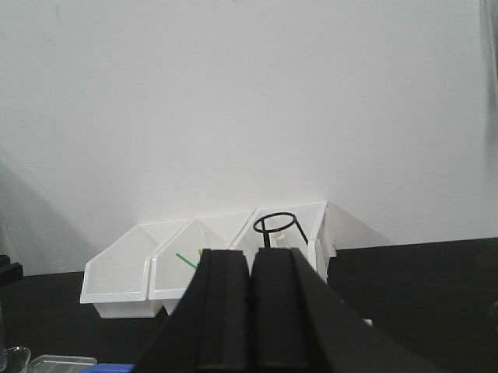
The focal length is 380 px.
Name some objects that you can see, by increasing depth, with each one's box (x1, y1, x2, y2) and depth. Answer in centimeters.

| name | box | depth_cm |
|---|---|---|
| white plastic bin | [149, 211, 253, 314] | 75.4 |
| white plastic bin | [234, 200, 335, 281] | 78.6 |
| white plastic bin | [80, 219, 188, 318] | 83.6 |

